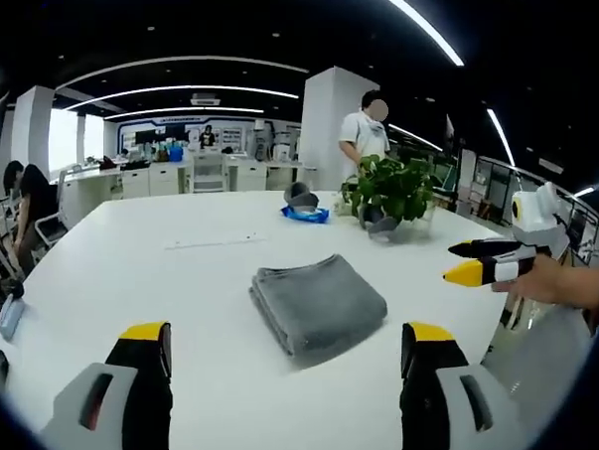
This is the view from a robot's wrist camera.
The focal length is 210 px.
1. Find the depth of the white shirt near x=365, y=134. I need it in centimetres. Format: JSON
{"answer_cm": 154.9}
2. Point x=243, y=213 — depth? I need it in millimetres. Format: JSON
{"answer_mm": 782}
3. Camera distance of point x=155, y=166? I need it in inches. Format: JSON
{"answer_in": 89.1}
